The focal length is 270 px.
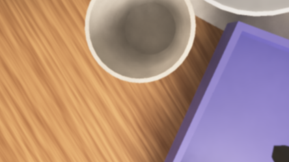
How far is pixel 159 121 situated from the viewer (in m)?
0.291

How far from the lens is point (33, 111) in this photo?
1.017 ft

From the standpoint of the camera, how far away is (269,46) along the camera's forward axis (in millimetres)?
259

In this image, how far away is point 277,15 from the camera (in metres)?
0.256

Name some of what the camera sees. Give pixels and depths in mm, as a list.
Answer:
- bin [253,116]: 272 mm
- cup [140,25]: 270 mm

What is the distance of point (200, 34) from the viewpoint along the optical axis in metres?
0.269

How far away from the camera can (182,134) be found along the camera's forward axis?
0.251 metres

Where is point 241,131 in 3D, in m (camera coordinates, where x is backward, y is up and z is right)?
(-0.276, -0.050, 0.097)

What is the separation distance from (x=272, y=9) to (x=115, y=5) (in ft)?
0.412

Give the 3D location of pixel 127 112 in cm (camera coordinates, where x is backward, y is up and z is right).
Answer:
(-29.4, -3.5, -1.9)

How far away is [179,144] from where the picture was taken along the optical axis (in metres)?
0.243

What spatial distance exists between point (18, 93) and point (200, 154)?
0.714ft

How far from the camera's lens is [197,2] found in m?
0.263
